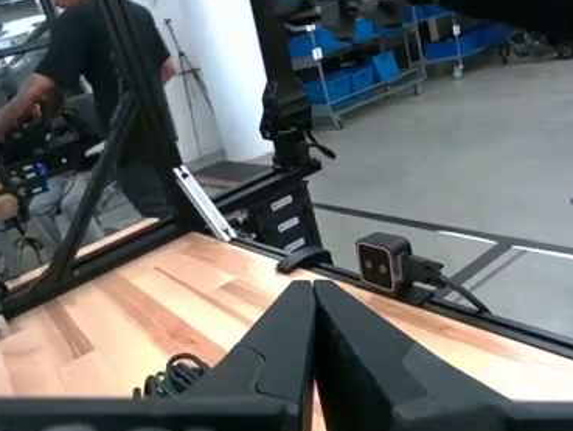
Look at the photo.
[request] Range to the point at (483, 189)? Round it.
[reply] 2.5 m or so.
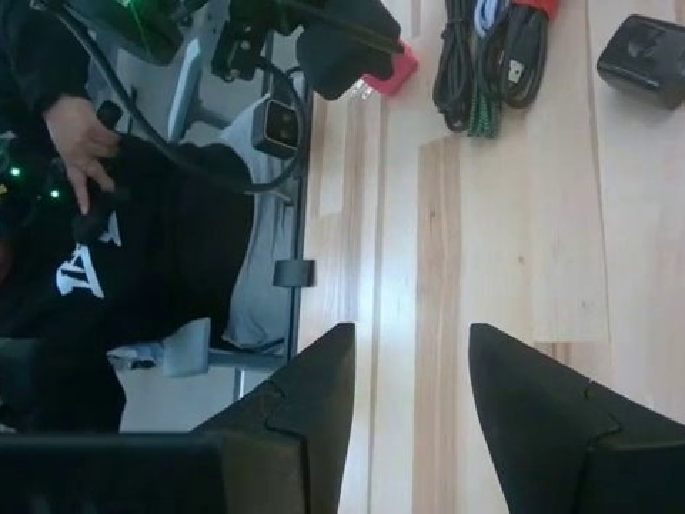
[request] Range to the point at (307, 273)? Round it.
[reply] 0.4 m or so.
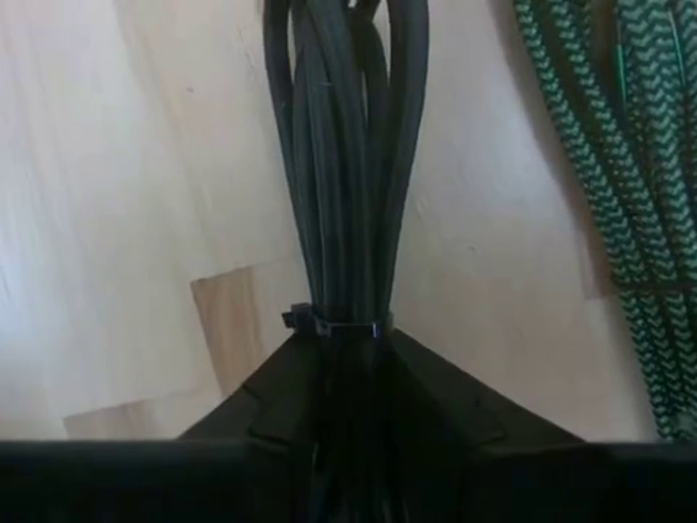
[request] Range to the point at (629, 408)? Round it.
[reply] 0.1 m or so.
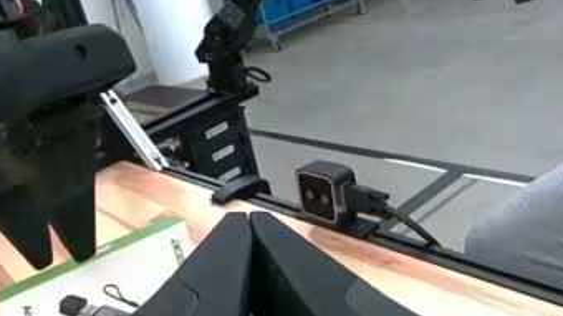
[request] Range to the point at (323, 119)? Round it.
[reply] 2.9 m or so.
